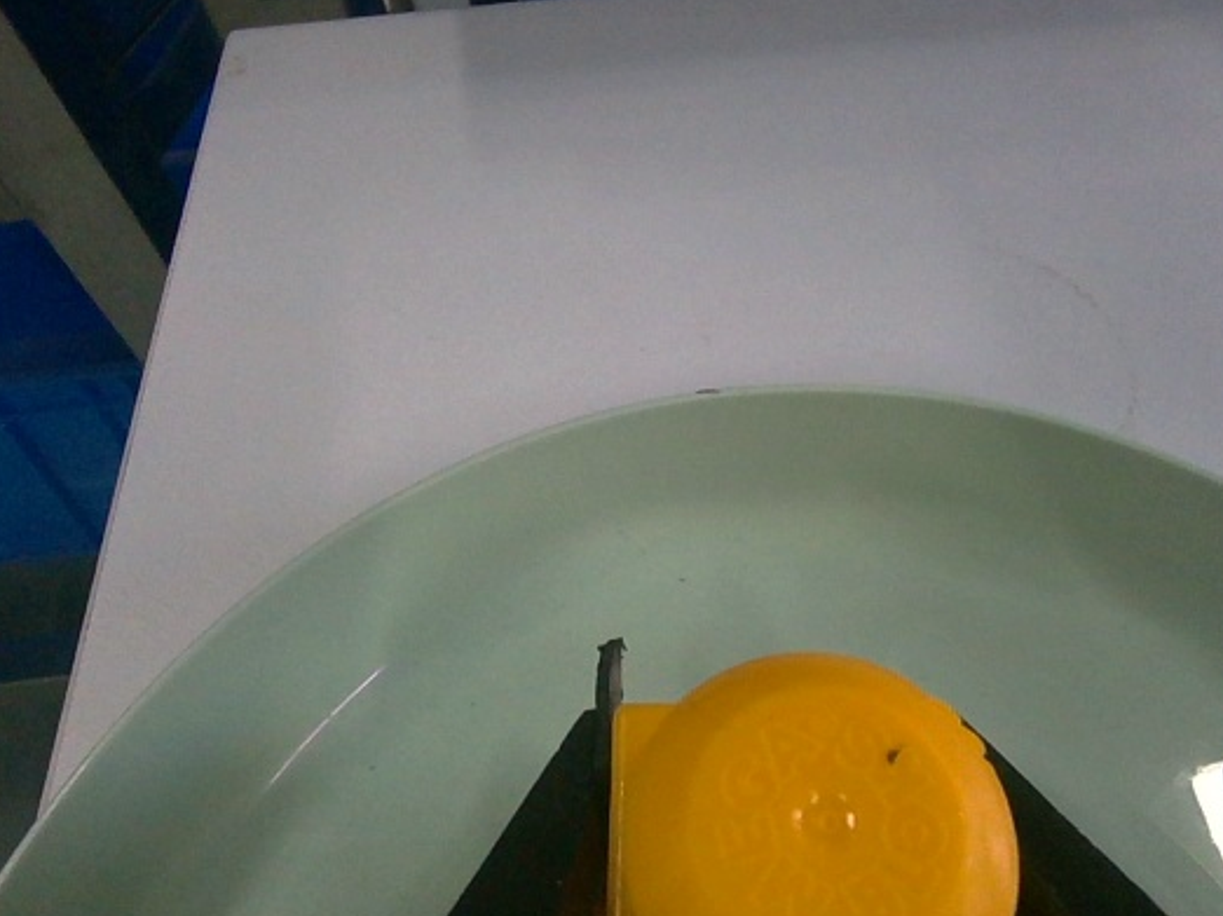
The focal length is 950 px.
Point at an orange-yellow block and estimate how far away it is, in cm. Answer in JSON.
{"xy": [811, 896], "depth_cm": 6.6}
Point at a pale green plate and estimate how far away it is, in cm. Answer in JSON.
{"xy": [380, 661], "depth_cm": 12.5}
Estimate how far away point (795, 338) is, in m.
0.17
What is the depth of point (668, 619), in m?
0.13
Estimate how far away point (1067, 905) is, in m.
0.07
